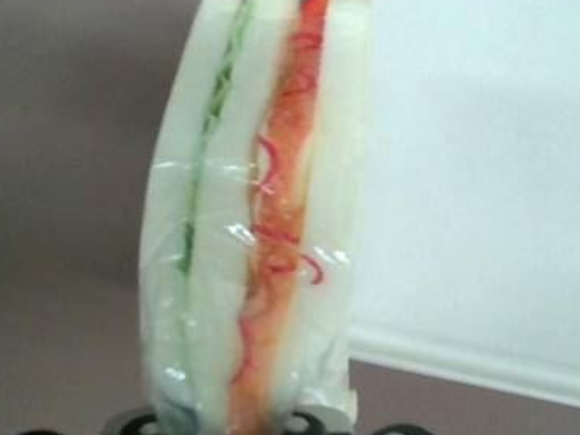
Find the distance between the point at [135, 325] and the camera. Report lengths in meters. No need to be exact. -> Its depth is about 0.36 m.
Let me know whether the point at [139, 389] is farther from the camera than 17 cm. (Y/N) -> Y
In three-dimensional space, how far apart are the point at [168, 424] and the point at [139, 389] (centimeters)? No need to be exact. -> It's about 27 cm.
